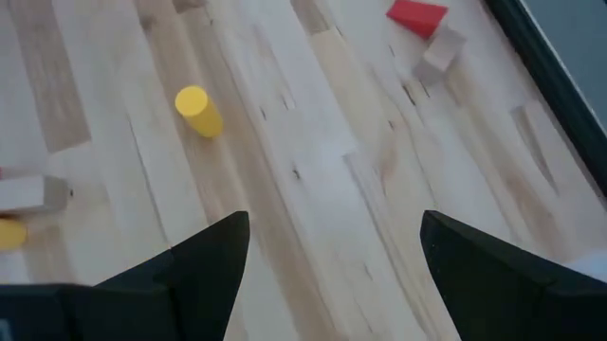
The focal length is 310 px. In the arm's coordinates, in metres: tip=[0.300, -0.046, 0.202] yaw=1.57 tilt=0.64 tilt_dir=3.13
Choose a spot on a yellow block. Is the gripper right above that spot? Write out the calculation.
Yellow block: pixel (194, 105)
Where the gripper would land: (316, 250)
Offset right in the picture ≈ -0.111 m
Offset up in the picture ≈ 0.123 m
Picture right, in the arm's axes = (cos(yaw), sin(yaw)) = (cos(1.57), sin(1.57)) = (0.001, 1.000)
Picture up, in the arm's axes = (-sin(yaw), cos(yaw)) = (-1.000, 0.001)
Move = offset right * picture right + offset up * picture up = -0.111 * (0.001, 1.000) + 0.123 * (-1.000, 0.001) = (-0.123, -0.111) m
New position = tip + move = (0.300, -0.046) + (-0.123, -0.111) = (0.177, -0.157) m
Length of the move = sqrt((-0.123)^2 + (-0.111)^2) = 0.166 m
Lined up (within 0.02 m)? 0.166 >= 0.02, so no
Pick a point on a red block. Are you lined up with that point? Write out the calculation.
Red block: pixel (420, 15)
Where the gripper would land: (316, 250)
Offset right in the picture ≈ 0.122 m
Offset up in the picture ≈ 0.261 m
Picture right, in the arm's axes = (cos(yaw), sin(yaw)) = (cos(1.57), sin(1.57)) = (0.001, 1.000)
Picture up, in the arm's axes = (-sin(yaw), cos(yaw)) = (-1.000, 0.001)
Move = offset right * picture right + offset up * picture up = 0.122 * (0.001, 1.000) + 0.261 * (-1.000, 0.001) = (-0.261, 0.122) m
New position = tip + move = (0.300, -0.046) + (-0.261, 0.122) = (0.039, 0.076) m
Length of the move = sqrt((-0.261)^2 + 0.122^2) = 0.288 m
Lined up (within 0.02 m)? 0.288 >= 0.02, so no
